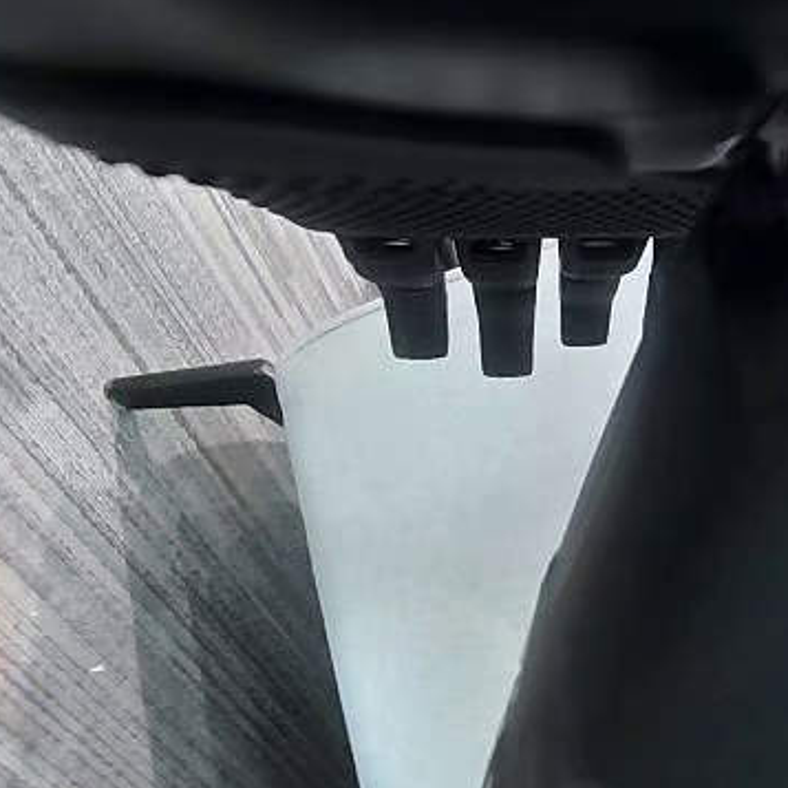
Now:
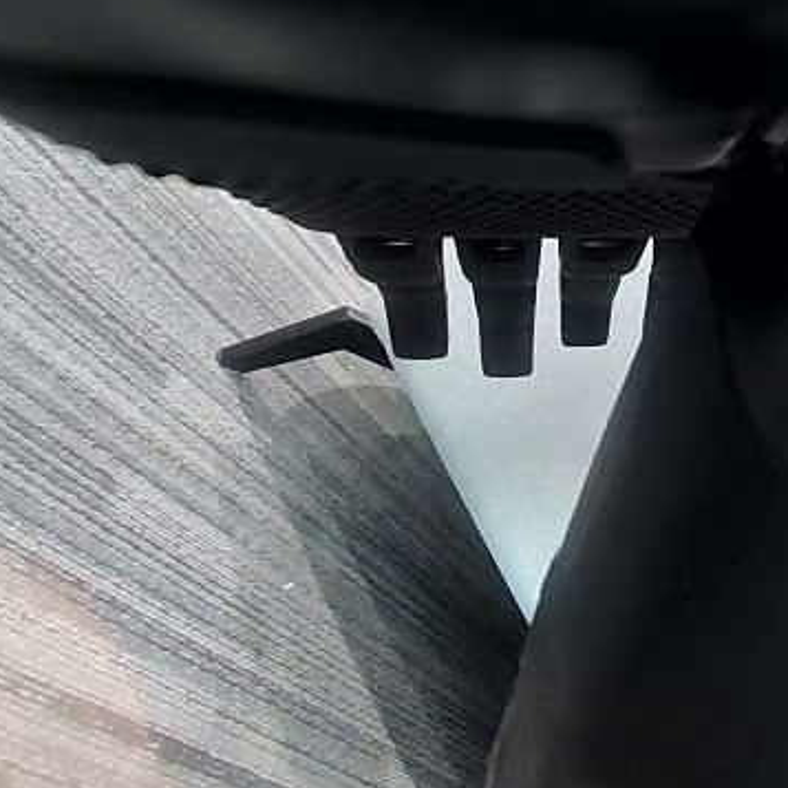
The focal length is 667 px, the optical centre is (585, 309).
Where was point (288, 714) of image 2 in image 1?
out of view
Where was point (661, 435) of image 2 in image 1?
on the gripper
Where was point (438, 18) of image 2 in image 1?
on the gripper
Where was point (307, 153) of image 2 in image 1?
on the gripper
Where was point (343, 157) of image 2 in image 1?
on the gripper
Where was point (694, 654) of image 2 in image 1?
on the gripper
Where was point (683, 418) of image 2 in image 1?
on the gripper
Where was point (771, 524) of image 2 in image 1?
on the gripper
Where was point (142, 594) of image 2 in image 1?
out of view
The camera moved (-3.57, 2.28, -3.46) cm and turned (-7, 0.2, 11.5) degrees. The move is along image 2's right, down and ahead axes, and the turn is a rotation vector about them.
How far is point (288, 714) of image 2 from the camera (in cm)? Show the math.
In image 1: out of view, so can't triangulate
Depth ≈ 34.6 cm
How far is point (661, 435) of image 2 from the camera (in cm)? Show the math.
In image 1: it moves with the camera, so can't triangulate
Depth ≈ 6.3 cm
